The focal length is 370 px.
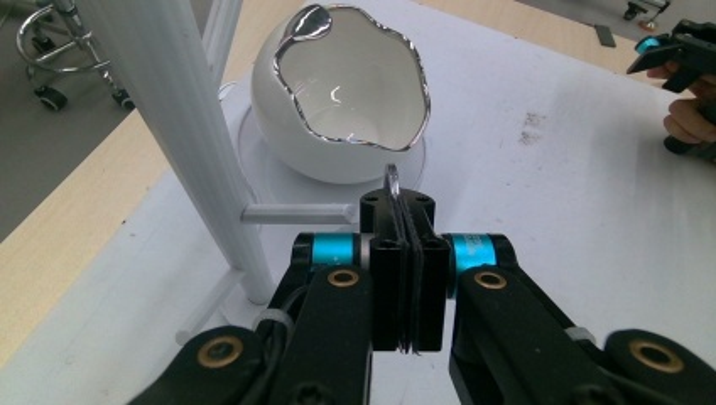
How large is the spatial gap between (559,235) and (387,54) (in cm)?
21.5

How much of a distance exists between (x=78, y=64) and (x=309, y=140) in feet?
4.17

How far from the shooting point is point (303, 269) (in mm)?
87

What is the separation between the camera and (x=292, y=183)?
0.969 ft

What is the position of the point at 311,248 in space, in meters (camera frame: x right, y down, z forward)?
(-0.011, 0.012, 0.090)

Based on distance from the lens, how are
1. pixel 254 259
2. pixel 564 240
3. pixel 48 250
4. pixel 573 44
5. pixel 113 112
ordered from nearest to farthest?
pixel 254 259 → pixel 48 250 → pixel 564 240 → pixel 573 44 → pixel 113 112

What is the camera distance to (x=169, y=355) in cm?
23.7

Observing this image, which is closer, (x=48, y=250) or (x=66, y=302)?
(x=66, y=302)

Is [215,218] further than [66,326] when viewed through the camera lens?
No

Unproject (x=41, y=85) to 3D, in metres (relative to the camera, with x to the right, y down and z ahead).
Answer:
(-0.942, -0.346, 1.084)

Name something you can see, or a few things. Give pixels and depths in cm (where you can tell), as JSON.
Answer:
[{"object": "short peg", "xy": [296, 213], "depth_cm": 12.8}, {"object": "egg-shaped bowl", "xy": [352, 93], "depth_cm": 31.6}, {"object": "thin metal ring", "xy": [390, 181]}]

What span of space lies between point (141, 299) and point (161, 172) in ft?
0.39

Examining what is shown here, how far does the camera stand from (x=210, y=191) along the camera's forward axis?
12.3cm

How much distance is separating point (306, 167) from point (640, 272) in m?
0.30

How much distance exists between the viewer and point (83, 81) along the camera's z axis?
113.6 centimetres

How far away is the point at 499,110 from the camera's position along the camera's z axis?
38.7 cm

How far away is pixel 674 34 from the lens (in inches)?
12.65

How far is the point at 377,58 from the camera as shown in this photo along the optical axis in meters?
0.30
